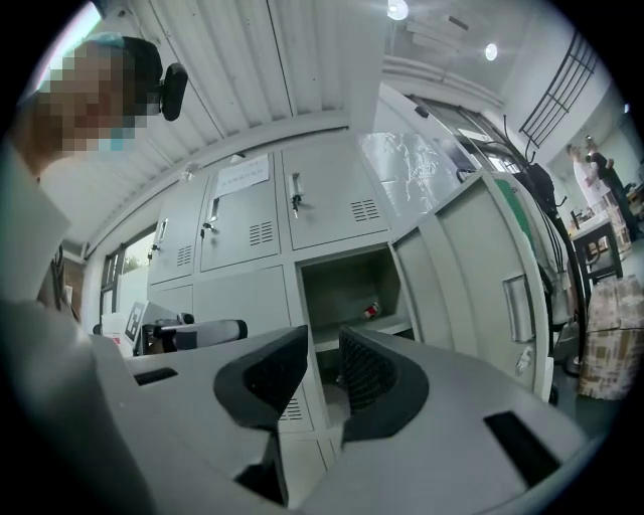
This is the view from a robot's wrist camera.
I'd like the distance from the camera to the spot at pixel (x=319, y=386).
A. 0.14 meters
B. 0.56 meters
C. 0.28 meters
=> C
depth from camera for the spot at pixel (x=422, y=273)
A. 0.98 meters
B. 0.53 meters
C. 0.29 meters
D. 1.79 meters
=> C
How far from the camera would you say the spot at pixel (x=410, y=304) is?
A. 0.12 meters
B. 0.20 meters
C. 0.32 meters
D. 0.52 meters
=> C
how far is the spot at pixel (x=320, y=277) from the spot at pixel (x=319, y=386) in real life
A. 0.24 meters
B. 0.51 meters
=> B
distance camera the spot at pixel (x=282, y=178)
A. 0.30 meters
B. 0.45 meters
C. 0.68 meters
=> B
In terms of depth, which comes first from the camera: the spot at pixel (x=376, y=272) or the spot at pixel (x=209, y=193)?
A. the spot at pixel (x=376, y=272)
B. the spot at pixel (x=209, y=193)
=> B
So how far away from us is the spot at pixel (x=320, y=277) in this picture?
A. 1.65 meters
B. 0.75 meters
=> B
Give me the direct distance from the spot at pixel (x=282, y=178) to the spot at pixel (x=422, y=273).
A. 0.76 meters
B. 0.18 meters
C. 0.48 meters
D. 0.30 meters
=> C
